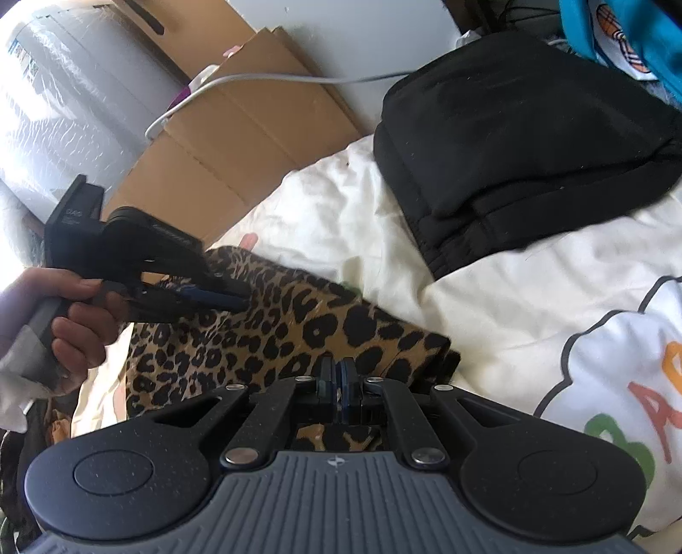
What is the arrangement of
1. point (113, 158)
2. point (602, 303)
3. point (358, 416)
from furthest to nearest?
point (113, 158) > point (602, 303) > point (358, 416)

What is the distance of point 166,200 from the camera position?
525 mm

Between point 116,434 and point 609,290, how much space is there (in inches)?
8.56

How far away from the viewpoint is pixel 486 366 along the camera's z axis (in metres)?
0.150

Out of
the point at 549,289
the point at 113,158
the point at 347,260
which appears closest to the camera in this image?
the point at 549,289

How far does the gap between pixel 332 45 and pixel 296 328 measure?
365 millimetres

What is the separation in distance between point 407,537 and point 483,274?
0.179m

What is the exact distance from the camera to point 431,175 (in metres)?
0.226

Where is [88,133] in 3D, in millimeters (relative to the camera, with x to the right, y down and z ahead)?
(-520, -323, 449)

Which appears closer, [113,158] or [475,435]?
[475,435]

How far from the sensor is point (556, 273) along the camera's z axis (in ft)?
0.508

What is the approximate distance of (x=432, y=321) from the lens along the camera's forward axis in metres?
0.186

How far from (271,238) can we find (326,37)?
0.929 feet

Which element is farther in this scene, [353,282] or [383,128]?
[383,128]

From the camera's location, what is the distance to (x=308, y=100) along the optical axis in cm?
38.2

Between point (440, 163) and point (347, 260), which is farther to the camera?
point (347, 260)

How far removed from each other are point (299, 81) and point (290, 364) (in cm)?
36.1

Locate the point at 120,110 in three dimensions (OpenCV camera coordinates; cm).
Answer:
(-45.0, -36.9, 46.4)

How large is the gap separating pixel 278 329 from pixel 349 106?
33.5 cm

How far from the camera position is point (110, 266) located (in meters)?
0.200

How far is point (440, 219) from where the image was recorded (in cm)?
21.3

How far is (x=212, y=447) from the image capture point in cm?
6.3

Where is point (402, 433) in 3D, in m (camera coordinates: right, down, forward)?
(0.015, 0.033, 0.066)
